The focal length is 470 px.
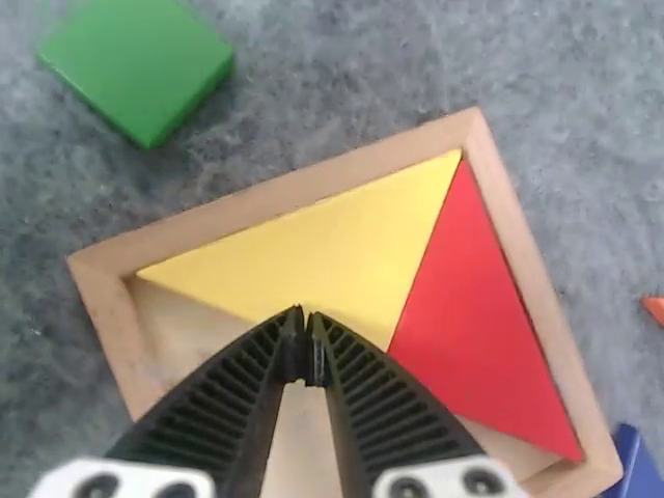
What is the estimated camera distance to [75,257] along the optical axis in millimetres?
130

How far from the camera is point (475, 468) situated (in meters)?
0.074

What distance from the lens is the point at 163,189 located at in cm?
13.8

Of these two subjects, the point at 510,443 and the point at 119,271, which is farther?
the point at 510,443

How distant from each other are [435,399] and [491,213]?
8.2 cm

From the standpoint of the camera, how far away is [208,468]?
0.080 metres

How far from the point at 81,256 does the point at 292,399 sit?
72 millimetres

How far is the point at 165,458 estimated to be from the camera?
81 mm

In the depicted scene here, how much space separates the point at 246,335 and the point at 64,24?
0.320 feet

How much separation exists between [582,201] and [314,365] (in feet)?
0.373

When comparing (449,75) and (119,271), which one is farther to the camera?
(449,75)

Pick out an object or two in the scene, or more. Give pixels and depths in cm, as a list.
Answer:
- wooden tray (271,203): 14.2 cm

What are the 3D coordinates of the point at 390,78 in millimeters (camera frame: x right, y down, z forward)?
(21, -55, 154)

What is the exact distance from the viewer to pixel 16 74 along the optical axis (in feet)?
0.436

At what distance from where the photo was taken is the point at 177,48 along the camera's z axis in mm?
133

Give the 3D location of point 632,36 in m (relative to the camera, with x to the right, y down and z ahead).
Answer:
(0.114, -0.078, 0.176)

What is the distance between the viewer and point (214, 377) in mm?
102
